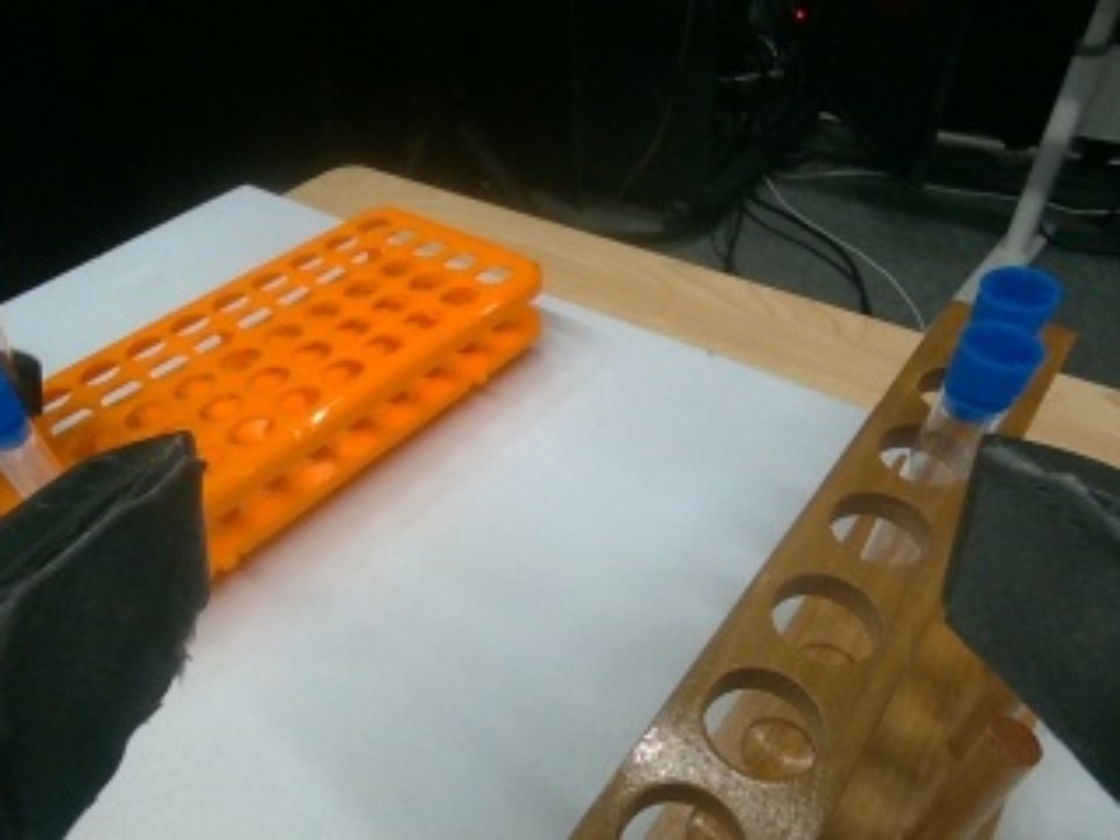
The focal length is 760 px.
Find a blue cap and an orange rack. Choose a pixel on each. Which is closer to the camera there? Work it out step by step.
Blue cap: pixel (999, 351), depth ≈ 16.8 cm
Orange rack: pixel (320, 358), depth ≈ 32.8 cm
Comparison: 16.8 < 32.8
Answer: blue cap
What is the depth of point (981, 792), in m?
0.158
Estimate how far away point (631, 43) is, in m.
1.414
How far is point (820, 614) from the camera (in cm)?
24.2
